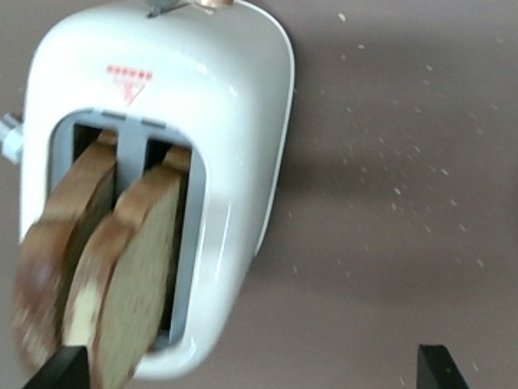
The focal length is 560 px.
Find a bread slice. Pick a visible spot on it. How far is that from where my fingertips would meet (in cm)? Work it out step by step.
Where the fingertips would meet: at (255, 357), depth ≈ 16.4 cm
Bread slice: at (79, 201), depth ≈ 27.3 cm
Ahead = object depth − fingertip depth = 27.3 − 16.4 = 10.9 cm
Right of the fingertips ≈ -9.3 cm
Down from the fingertips ≈ -3.5 cm
Distance = √(ahead² + right² + down²) = √(10.9² + (-9.3)² + (-3.5)²) = 14.7 cm
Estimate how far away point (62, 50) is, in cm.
28.5
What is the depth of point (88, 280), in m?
0.25
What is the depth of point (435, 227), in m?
0.47
